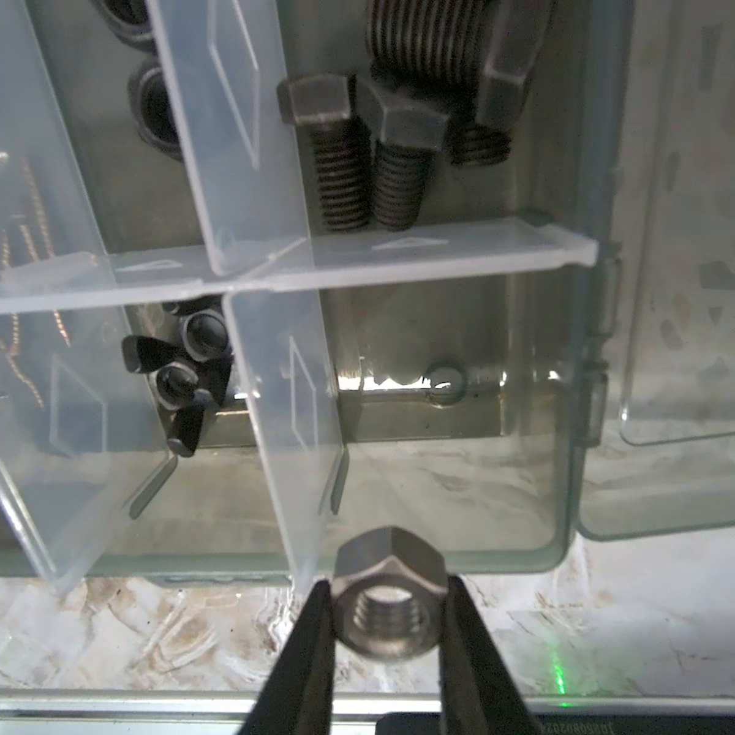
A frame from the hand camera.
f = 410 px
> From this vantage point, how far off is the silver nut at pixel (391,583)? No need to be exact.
About 8 cm.
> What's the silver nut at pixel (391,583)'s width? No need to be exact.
roughly 2 cm
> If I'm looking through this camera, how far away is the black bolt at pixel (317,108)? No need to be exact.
It's 9 cm away.
